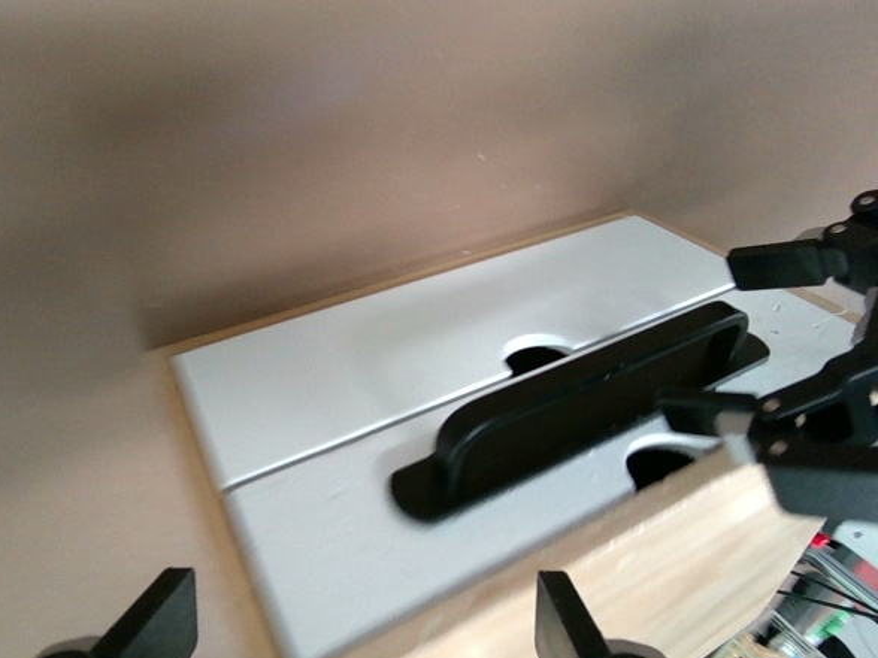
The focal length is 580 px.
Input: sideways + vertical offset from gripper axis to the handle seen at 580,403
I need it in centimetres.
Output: right: 8.2, up: 4.0
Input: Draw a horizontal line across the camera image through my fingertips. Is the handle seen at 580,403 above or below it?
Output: above
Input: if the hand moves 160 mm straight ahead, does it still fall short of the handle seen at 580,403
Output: no
